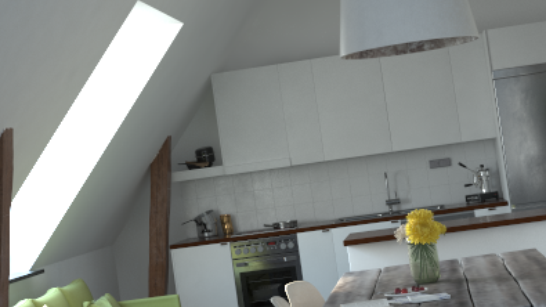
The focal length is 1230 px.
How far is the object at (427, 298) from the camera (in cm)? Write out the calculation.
Edge pixels: (404, 299), (450, 294)
Actual size ≈ 20.3 cm
Apparent size = √((450 - 404)² + (299 - 294)²) = 46 px
Depth = focal length · actual size / apparent size = 1230 · 20.3 / 46 = 542.8 cm
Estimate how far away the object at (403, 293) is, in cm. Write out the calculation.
Edge pixels: (384, 296), (427, 289)
Actual size ≈ 20.0 cm
Apparent size = √((427 - 384)² + (296 - 289)²) = 44 px
Depth = focal length · actual size / apparent size = 1230 · 20.0 / 44 = 559.1 cm
